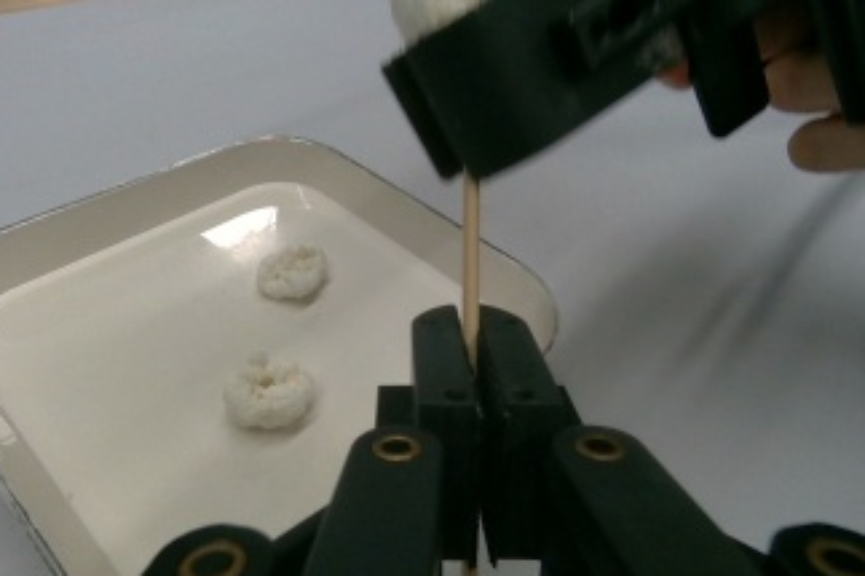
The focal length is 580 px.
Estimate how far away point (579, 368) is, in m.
0.189
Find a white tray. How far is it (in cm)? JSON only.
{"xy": [87, 320], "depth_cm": 18.2}
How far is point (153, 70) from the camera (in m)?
0.312
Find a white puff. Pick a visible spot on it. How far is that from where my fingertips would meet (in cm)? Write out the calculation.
Where the fingertips would meet: at (454, 360), depth ≈ 11.4 cm
White puff: at (269, 395), depth ≈ 15.5 cm
Ahead = object depth − fingertip depth = 15.5 − 11.4 = 4.1 cm
Right of the fingertips ≈ -4.6 cm
Down from the fingertips ≈ 1.2 cm
Total distance = √(ahead² + right² + down²) = √(4.1² + (-4.6)² + 1.2²) = 6.3 cm
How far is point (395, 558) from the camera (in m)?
0.052
